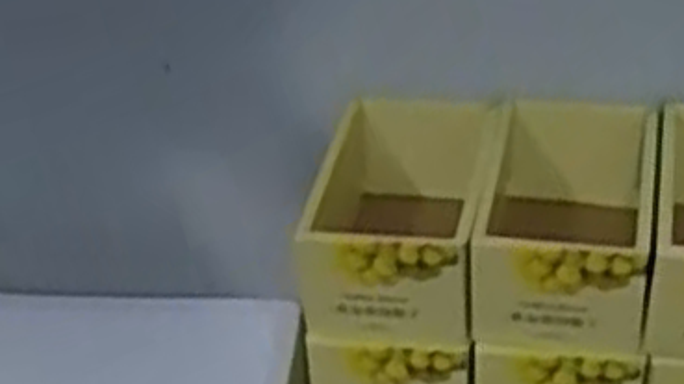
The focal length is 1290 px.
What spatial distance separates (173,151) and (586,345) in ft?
1.908

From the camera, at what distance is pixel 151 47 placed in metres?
1.265

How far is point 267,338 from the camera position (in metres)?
1.476

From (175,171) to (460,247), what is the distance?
553 millimetres

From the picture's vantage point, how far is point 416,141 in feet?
4.009

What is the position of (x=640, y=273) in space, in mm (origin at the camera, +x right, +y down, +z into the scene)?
(233, 64, 1016)

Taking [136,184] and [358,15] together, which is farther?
[136,184]

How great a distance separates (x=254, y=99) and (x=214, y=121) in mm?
57

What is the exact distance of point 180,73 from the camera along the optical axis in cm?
130.0

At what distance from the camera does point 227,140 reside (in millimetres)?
1452

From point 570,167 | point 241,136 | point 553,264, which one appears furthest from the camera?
point 241,136

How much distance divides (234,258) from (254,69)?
1.313ft

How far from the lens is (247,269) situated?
169.4cm

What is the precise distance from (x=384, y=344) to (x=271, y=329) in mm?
381

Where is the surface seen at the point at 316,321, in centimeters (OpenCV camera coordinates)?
(-2.2, 11.2, 110.9)

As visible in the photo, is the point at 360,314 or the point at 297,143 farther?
the point at 297,143

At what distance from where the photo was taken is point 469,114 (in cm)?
119.8

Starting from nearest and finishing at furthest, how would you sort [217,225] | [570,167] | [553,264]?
[553,264] < [570,167] < [217,225]

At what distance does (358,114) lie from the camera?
1.192 meters

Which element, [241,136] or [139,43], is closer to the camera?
[139,43]

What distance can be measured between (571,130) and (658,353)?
0.758 ft

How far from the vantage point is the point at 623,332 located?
1.048m

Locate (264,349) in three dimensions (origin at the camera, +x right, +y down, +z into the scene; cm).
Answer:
(-9.1, 18.3, 149.7)
